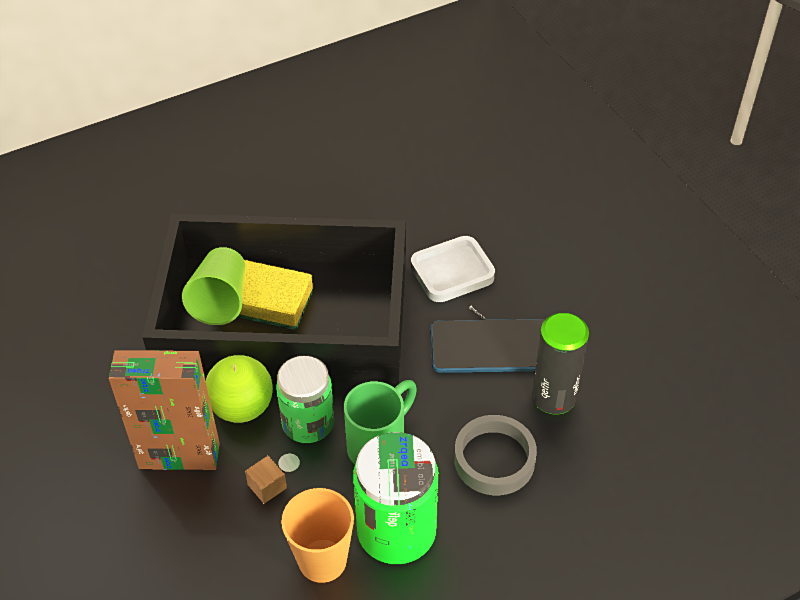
Would you say the spot at pixel 262,336 lies more than 70 cm from where the camera is? Answer yes or no. yes
So is the jar near 305,399 further from the camera than 300 cm, would you say? Answer yes or no. no
need distance the spot at pixel 503,488 to the cup near 318,530
Give it in centimeters. 21 cm
In this image, is the cup near 318,530 over 66 cm away from the camera? Answer yes or no. yes
distance from camera to the coin near 289,463? Give it in centimeters. 135 cm
Distance of the jar near 305,399 relative to the can near 559,362? Give it in centimeters. 29 cm
need distance the coin near 289,463 to the spot at pixel 262,336
Give it in centimeters. 15 cm
